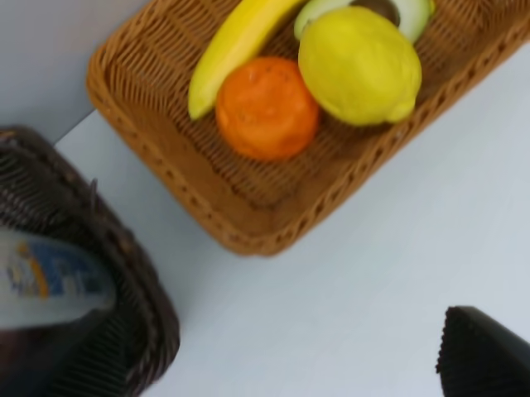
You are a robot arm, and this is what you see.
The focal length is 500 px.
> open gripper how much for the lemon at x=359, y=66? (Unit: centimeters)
8.0 cm wide.
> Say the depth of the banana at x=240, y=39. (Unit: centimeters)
Roughly 34.6 cm.
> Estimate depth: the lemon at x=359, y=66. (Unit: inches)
It's 11.5 in away.
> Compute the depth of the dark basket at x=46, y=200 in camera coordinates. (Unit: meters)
About 0.366 m.
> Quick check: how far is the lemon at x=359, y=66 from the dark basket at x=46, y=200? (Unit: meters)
Roughly 0.238 m.
